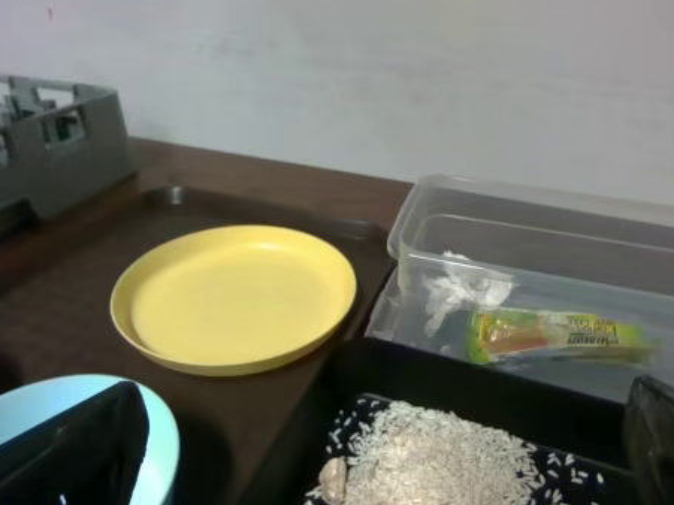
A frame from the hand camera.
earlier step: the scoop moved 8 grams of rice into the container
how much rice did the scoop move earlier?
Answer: it moved 8 grams of rice.
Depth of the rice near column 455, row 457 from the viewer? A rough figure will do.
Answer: 0.27 m
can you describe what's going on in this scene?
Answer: a dark brown table holds a yellow plate on a dark tray, with a grey plastic crate off to the left. on the right there's a clear plastic bin with a colorful wrapper and some crumpled white material in it, and in front of that a black container with white rice. part of a light blue round item and dark gripper parts show at the bottom edges.
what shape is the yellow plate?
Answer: it's round with a shallow raised rim.
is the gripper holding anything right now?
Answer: nothing that i can see
